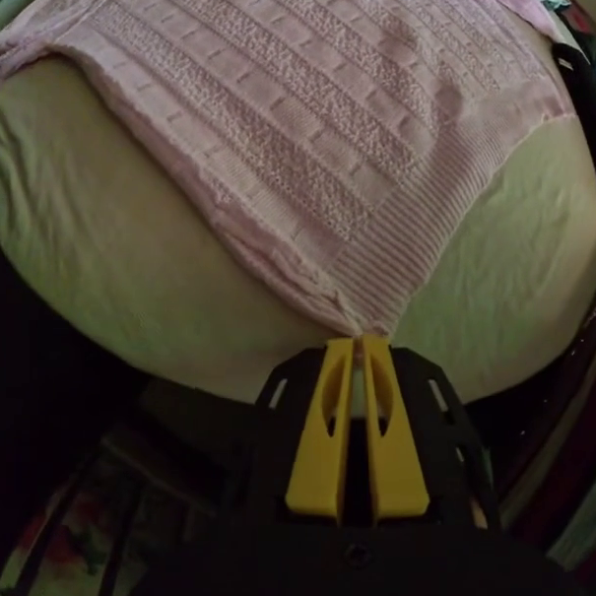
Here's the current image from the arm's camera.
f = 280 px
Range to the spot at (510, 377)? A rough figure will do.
0.19 metres
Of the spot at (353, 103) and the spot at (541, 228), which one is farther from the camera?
the spot at (541, 228)
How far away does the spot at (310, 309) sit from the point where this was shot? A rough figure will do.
0.15 metres
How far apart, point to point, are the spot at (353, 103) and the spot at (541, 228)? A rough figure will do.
0.20 metres
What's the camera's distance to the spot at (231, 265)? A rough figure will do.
0.15 metres
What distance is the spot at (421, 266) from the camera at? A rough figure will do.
0.16 metres
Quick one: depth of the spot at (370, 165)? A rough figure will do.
0.16 metres
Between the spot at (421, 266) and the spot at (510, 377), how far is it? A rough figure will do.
0.14 metres
